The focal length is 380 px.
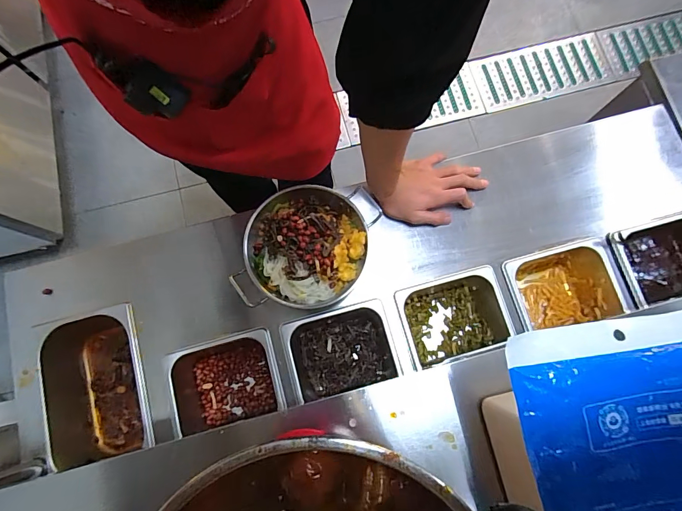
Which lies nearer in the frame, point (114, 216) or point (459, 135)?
point (114, 216)

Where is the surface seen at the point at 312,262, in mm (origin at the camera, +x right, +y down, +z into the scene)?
(-42, 10, 571)

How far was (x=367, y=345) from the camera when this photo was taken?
2.202 feet

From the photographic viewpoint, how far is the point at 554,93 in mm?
1563

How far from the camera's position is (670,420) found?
29.2 cm

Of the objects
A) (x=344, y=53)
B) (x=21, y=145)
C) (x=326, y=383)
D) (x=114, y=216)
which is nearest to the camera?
(x=344, y=53)

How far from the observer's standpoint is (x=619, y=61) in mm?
1604

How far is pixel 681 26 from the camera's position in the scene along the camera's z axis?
165.5 centimetres

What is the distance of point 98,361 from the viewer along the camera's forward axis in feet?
2.227

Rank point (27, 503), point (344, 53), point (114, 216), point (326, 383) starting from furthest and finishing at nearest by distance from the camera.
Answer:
point (114, 216), point (326, 383), point (27, 503), point (344, 53)

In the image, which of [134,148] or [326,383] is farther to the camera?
[134,148]

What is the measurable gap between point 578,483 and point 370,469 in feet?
0.511

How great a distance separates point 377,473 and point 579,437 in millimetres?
158

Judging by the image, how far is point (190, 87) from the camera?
54.4 centimetres

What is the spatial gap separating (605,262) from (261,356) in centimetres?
60.8

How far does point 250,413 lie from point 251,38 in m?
0.589

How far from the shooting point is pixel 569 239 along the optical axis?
63.5 cm

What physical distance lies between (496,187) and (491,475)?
0.458 m

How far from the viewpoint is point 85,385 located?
26.03 inches

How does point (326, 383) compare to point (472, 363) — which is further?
point (326, 383)

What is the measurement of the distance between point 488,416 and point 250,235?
0.402 metres

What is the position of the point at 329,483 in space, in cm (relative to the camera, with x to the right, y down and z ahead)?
(-0.8, 15.7, 26.2)

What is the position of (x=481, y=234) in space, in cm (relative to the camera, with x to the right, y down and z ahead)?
(24.0, -3.5, 64.8)
